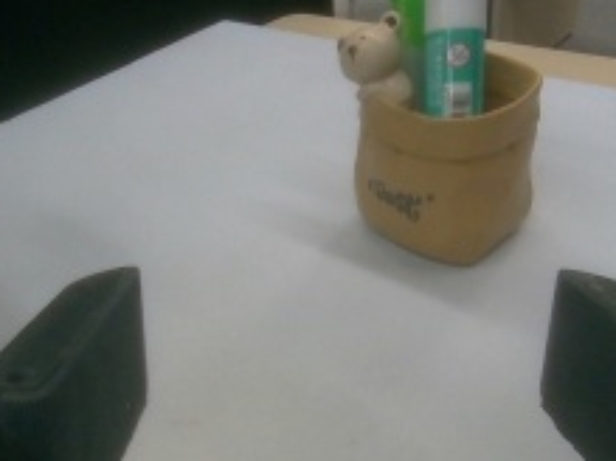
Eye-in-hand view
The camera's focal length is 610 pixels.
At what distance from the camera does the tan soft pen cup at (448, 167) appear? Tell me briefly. The camera is 0.259 m from the tan soft pen cup at (448, 167).
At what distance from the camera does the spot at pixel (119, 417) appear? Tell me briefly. The camera is 0.082 m from the spot at pixel (119, 417).
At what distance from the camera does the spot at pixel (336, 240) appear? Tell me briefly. The camera is 0.321 m from the spot at pixel (336, 240).
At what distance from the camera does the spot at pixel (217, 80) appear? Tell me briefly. The camera is 0.519 m from the spot at pixel (217, 80).
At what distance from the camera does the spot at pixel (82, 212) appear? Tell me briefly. The camera is 0.376 m from the spot at pixel (82, 212).
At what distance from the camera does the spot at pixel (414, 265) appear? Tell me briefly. The camera is 0.297 m from the spot at pixel (414, 265).
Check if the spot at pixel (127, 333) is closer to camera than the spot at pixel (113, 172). yes
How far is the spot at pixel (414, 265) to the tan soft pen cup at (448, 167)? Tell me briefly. Around 0.058 m, point to point.
